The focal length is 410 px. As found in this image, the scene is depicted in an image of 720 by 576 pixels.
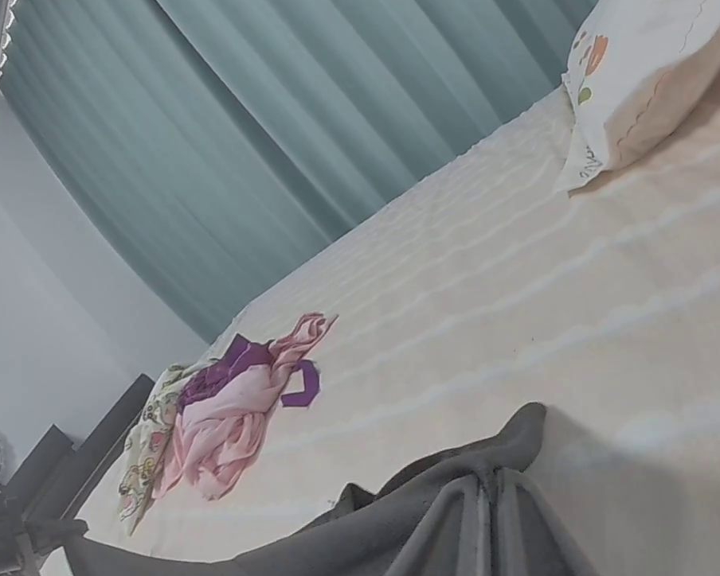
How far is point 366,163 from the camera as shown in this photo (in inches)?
62.64

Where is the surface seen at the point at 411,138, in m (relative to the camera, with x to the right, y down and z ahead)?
(0.172, -0.546, 1.449)

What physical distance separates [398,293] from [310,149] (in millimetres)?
1313

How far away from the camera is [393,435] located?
11.32 inches

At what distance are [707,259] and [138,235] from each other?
283.4 cm

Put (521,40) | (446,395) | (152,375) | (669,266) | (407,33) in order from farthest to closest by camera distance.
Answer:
1. (152,375)
2. (407,33)
3. (521,40)
4. (446,395)
5. (669,266)

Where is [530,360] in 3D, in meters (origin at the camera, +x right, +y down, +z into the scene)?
(0.100, 0.045, 0.229)

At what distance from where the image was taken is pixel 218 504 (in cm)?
44.0

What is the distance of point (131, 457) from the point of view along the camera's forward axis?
0.670 meters

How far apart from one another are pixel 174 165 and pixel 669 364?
2226mm

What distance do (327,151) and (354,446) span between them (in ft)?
4.869

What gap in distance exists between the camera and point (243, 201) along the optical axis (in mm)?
1937

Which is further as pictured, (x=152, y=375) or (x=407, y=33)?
(x=152, y=375)

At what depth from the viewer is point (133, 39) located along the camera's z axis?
164.6 centimetres

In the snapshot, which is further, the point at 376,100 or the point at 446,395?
the point at 376,100

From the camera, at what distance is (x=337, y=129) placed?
61.35 inches

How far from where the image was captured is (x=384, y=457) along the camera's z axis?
0.908 feet

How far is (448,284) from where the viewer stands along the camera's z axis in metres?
0.414

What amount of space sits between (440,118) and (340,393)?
3.968ft

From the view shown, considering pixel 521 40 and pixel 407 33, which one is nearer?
pixel 521 40

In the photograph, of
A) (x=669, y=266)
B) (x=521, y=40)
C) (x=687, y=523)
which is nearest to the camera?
(x=687, y=523)

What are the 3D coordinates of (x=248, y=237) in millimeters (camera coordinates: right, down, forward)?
(-559, -243, 2081)

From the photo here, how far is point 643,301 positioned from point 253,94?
1738 mm
